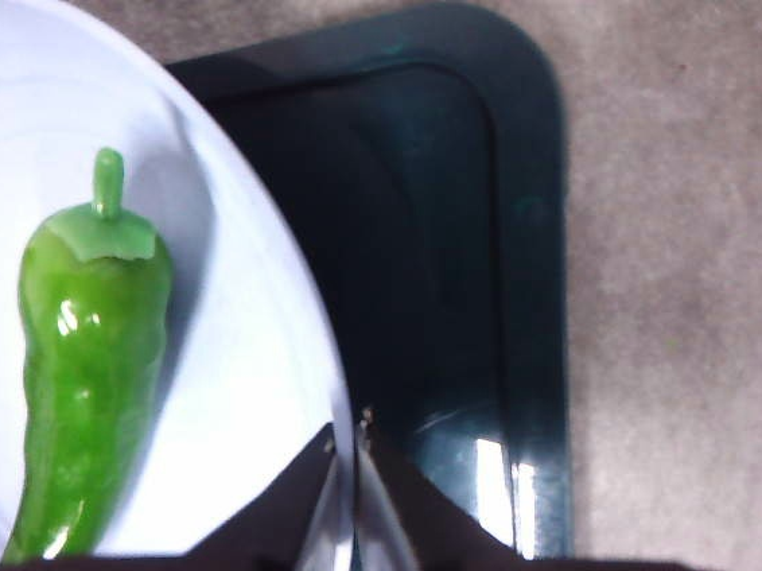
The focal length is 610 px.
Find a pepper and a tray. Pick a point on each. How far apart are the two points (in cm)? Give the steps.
Pepper: pixel (89, 364), depth ≈ 14.2 cm
Tray: pixel (446, 268), depth ≈ 13.4 cm
Difference in the image plane ≈ 8.5 cm
Depth difference = 14.2 − 13.4 = 0.8 cm
Straight-line distance = √(difference in the image plane² + depth difference²) = √(8.5² + 0.8²) = 8.5 cm
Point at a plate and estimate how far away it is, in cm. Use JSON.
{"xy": [243, 364], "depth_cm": 15.3}
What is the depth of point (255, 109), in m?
0.145
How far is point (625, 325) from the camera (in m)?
0.123
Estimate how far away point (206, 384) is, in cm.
16.0
